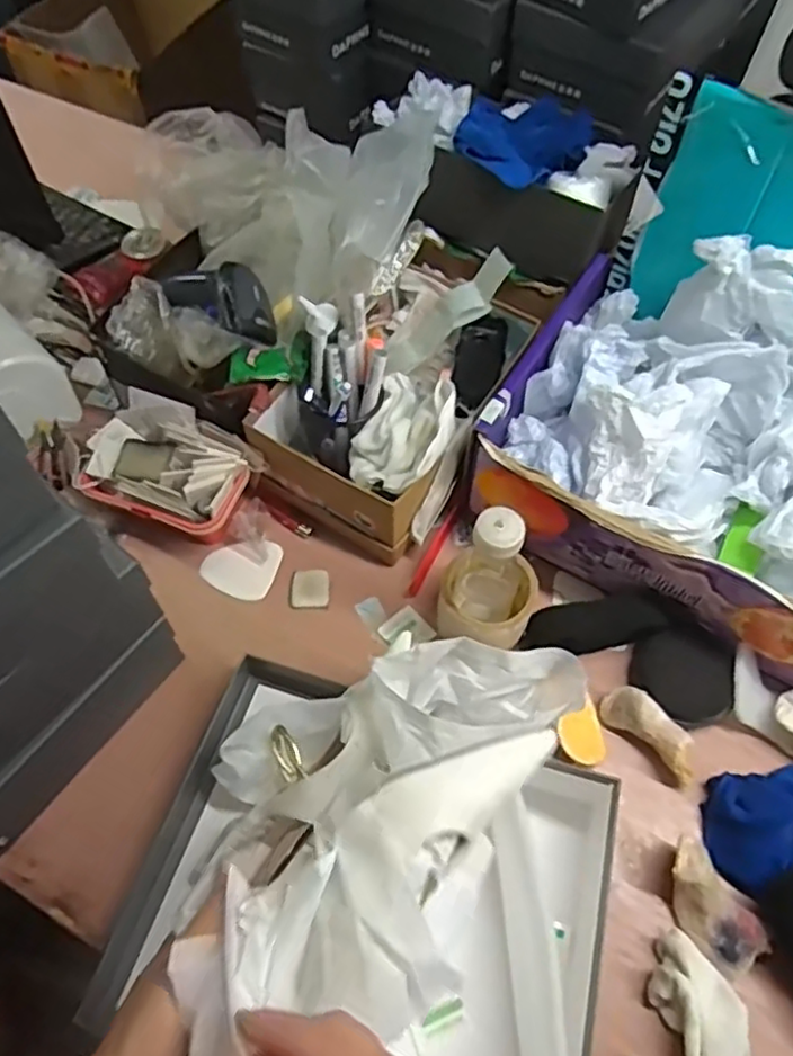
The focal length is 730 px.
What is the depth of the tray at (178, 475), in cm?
77.1
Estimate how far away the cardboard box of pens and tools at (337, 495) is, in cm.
78.5
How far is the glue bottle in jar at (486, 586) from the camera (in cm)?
63.7
